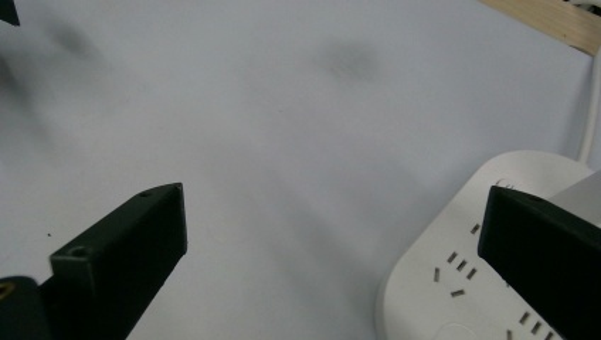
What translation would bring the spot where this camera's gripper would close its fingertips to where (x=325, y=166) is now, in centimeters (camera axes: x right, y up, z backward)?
(1.1, 0.9, -13.0)

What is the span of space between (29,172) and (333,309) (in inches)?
10.68

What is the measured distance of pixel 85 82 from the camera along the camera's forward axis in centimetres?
30.2

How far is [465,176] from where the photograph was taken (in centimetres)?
23.1

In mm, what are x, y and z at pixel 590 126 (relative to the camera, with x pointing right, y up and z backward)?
(221, 33, -234)

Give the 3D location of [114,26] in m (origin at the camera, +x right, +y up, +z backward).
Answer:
(-0.207, 0.160, -0.340)

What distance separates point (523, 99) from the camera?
0.260m

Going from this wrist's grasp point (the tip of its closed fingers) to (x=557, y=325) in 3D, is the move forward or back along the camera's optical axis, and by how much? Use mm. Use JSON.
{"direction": "back", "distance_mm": 42}

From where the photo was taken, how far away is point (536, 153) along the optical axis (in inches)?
8.16

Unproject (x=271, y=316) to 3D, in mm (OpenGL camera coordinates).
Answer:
(-18, -93, -195)

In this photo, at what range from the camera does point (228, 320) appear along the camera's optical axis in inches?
7.70

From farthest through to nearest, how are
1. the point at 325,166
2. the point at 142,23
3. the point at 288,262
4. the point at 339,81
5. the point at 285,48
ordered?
the point at 142,23, the point at 285,48, the point at 339,81, the point at 325,166, the point at 288,262

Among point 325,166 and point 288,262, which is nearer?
point 288,262

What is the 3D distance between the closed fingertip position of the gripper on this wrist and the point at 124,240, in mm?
68

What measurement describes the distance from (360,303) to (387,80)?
0.191m

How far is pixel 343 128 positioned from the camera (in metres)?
0.258

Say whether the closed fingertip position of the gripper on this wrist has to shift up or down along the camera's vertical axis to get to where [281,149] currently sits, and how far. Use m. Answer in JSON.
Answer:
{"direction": "up", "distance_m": 0.023}

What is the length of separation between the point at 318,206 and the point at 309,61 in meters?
0.147

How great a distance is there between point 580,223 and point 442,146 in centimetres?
18.2

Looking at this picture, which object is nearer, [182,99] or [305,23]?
[182,99]

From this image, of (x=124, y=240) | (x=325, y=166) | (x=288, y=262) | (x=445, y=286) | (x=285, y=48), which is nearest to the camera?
(x=124, y=240)

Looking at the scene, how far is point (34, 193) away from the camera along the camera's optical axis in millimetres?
247

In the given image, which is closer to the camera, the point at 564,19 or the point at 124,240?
the point at 124,240

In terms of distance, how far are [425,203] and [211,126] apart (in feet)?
0.603

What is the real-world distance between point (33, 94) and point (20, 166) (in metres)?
0.084

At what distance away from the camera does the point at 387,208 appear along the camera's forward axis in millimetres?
223

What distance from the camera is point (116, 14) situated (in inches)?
13.72
